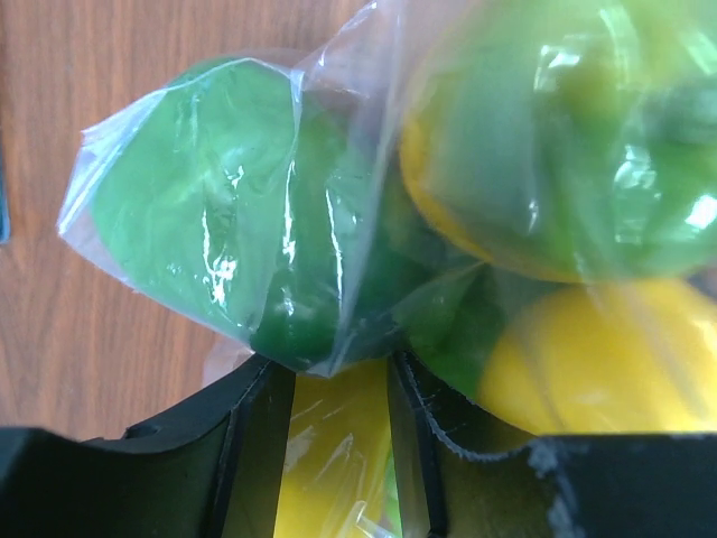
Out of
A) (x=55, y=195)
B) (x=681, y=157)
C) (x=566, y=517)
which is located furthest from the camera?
(x=55, y=195)

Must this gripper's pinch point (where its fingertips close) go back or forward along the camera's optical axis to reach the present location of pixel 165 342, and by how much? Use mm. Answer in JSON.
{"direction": "forward", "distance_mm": 73}

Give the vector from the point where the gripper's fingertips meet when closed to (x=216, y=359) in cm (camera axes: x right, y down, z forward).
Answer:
(-6.7, 1.9, 7.0)

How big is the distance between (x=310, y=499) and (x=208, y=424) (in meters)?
0.086

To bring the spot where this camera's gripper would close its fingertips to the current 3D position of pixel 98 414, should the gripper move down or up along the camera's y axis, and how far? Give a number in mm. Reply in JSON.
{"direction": "down", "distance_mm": 59}

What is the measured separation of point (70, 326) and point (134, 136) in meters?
0.158

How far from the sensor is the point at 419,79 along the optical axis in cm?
12.7

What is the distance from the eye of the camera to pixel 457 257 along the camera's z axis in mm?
127

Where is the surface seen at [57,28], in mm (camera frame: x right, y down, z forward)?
(-120, -95, 168)

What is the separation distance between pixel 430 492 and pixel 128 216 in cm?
10.7

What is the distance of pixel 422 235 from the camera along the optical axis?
12.4 centimetres

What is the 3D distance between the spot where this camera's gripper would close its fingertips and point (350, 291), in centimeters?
3.5

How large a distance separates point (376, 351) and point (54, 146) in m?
0.171

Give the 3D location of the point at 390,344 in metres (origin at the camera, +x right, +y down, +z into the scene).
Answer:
(0.008, 0.022, 0.133)

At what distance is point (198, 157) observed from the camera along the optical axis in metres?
0.120

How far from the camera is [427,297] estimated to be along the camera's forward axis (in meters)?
0.128

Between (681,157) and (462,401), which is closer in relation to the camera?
(462,401)

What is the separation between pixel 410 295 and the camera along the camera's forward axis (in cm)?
12.5

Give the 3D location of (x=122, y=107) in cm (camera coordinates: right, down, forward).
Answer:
(-9.9, -6.7, 17.5)

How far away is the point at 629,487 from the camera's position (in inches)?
1.24

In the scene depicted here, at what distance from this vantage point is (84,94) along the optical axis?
177mm

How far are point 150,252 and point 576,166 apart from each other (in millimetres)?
118

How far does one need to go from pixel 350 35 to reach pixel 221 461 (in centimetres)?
13.1

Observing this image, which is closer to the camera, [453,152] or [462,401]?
[462,401]

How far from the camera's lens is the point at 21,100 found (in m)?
0.184

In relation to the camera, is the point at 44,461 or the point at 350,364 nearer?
the point at 44,461

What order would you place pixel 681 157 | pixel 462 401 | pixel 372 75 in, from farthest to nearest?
pixel 372 75
pixel 681 157
pixel 462 401
